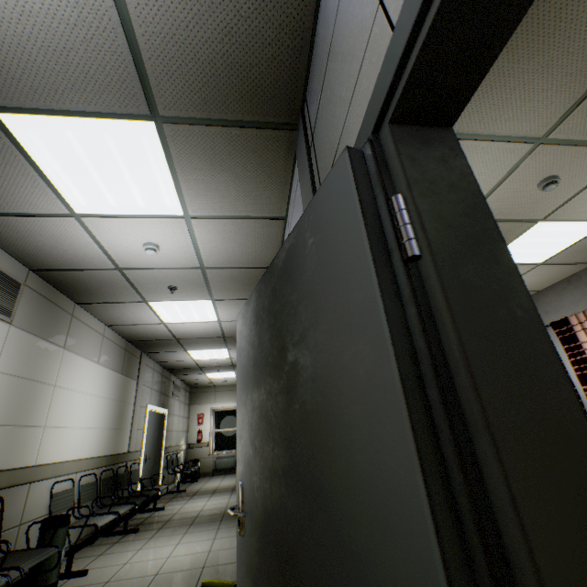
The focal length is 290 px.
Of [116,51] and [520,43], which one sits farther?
[520,43]

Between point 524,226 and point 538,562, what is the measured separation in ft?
13.5

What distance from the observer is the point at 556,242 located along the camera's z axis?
3.95 m

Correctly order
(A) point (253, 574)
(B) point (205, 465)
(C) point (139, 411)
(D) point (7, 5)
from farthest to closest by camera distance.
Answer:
(B) point (205, 465) → (C) point (139, 411) → (D) point (7, 5) → (A) point (253, 574)

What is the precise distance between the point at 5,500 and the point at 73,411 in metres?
1.30

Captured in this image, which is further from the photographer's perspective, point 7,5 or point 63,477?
point 63,477

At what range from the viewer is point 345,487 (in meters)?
0.72

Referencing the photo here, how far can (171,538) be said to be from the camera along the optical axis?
14.3ft

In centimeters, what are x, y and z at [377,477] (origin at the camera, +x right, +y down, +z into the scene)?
(18, 39, 62)

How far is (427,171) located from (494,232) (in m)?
0.23

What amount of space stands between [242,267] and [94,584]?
3808 mm

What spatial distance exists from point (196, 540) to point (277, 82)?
553 cm

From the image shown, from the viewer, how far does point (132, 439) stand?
6.25m

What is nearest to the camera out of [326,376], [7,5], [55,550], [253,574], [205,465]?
[326,376]

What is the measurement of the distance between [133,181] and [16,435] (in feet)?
10.3

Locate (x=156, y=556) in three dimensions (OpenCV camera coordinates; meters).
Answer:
(-1.75, 3.35, 3.74)

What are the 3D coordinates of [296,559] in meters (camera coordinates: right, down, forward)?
(0.01, 0.83, 0.91)

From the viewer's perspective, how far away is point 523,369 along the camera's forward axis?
1.82 ft

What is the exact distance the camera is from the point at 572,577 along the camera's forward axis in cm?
42

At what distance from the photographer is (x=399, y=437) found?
575mm

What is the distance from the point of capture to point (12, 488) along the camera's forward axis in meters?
3.18

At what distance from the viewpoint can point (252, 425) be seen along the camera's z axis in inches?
57.6

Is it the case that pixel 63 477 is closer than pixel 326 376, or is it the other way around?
pixel 326 376
